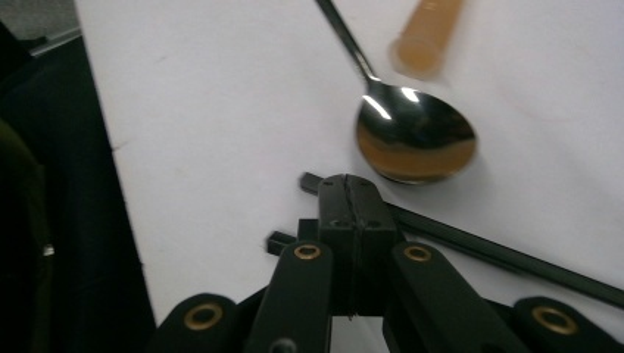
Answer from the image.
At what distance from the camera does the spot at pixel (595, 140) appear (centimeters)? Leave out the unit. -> 11.3
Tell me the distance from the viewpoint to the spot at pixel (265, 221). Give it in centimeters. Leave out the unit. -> 11.5
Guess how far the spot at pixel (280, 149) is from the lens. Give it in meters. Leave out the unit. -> 0.124
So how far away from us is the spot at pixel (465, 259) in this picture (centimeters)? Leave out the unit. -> 10.4
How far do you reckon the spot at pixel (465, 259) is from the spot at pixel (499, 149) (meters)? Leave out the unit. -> 0.043
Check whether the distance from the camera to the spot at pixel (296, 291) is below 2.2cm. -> no
